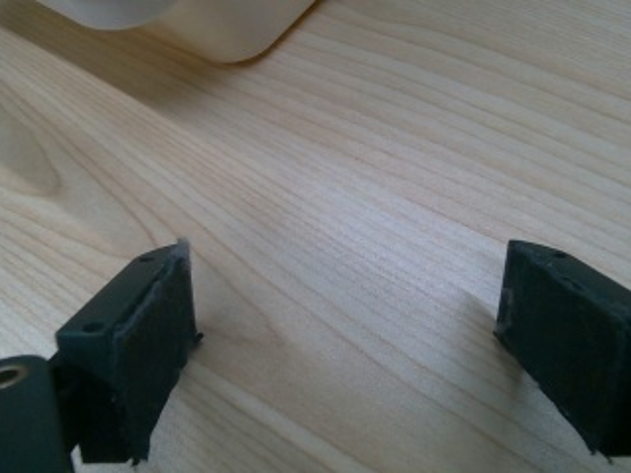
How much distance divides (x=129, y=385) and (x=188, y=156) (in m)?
0.084

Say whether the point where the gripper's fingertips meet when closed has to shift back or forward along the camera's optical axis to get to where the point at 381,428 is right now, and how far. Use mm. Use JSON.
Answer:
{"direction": "back", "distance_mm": 19}

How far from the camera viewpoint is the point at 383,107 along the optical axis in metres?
0.142

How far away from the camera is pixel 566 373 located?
0.071 m

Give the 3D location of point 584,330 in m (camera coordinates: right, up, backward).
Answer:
(0.042, -0.015, -0.067)

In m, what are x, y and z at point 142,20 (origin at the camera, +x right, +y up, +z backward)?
(-0.042, 0.053, -0.104)

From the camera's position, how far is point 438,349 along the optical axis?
10.3 centimetres

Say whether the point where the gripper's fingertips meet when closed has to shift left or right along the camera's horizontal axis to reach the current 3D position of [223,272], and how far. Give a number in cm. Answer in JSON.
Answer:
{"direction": "left", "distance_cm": 3.1}

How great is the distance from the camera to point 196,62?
15.2 centimetres

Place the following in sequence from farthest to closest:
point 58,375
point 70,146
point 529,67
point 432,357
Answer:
point 529,67 → point 70,146 → point 432,357 → point 58,375

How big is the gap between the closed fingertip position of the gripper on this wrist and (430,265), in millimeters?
23

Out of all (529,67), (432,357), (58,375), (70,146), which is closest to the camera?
(58,375)

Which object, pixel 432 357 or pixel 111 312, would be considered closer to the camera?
pixel 111 312

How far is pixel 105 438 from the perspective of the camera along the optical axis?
0.201 feet

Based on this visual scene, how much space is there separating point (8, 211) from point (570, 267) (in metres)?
0.140

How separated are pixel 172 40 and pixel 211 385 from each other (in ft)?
0.370

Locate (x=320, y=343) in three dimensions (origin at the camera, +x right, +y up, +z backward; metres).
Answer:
(0.001, -0.026, -0.103)

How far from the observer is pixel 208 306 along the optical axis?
10.7 centimetres

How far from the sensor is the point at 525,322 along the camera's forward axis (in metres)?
0.082

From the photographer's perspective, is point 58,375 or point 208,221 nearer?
point 58,375

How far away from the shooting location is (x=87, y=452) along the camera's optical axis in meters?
0.062

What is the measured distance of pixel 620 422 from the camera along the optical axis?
6.3 centimetres

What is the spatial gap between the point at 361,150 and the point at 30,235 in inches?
3.84

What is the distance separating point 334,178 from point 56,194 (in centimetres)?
8.1

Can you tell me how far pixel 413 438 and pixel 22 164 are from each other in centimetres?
13.3

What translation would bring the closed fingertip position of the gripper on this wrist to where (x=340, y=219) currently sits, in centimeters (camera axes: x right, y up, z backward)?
(-0.1, 1.1, -0.8)

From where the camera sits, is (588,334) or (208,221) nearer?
(588,334)
